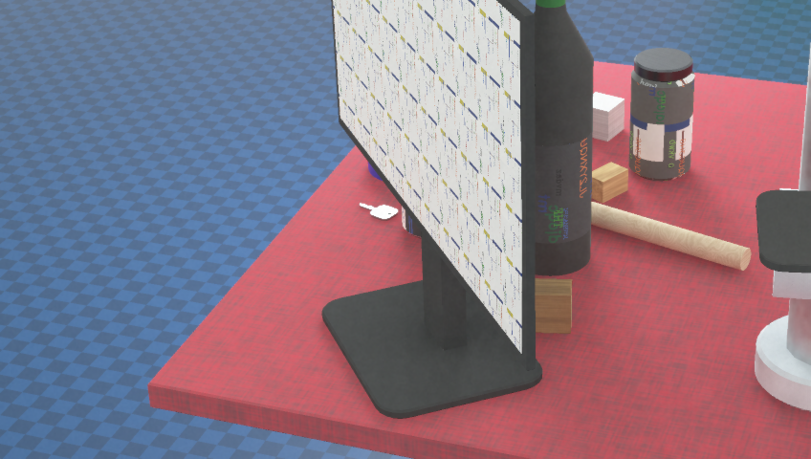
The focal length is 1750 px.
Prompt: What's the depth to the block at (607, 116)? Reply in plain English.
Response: That's 212 cm.

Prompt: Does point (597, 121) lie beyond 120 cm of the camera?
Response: yes

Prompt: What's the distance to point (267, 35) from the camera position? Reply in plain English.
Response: I'd estimate 402 cm.

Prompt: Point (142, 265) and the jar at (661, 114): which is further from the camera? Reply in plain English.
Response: point (142, 265)

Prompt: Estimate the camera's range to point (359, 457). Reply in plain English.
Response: Its depth is about 260 cm.

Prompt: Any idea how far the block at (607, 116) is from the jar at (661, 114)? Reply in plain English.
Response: Best guess: 13 cm.

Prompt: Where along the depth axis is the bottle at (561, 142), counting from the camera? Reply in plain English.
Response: 179 cm.

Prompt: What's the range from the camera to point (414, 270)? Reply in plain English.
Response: Estimated at 189 cm.

